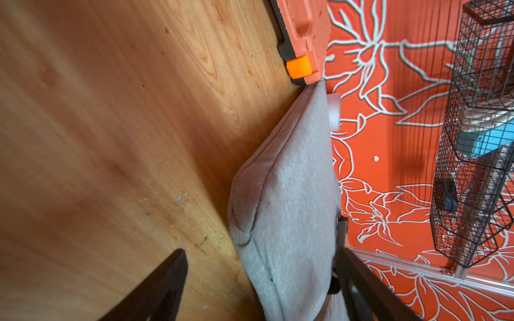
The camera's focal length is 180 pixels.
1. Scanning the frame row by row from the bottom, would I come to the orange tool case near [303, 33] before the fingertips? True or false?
False
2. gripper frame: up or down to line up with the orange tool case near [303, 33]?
Up
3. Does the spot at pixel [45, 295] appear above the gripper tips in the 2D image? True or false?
False
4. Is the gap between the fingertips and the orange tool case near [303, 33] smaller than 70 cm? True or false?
True
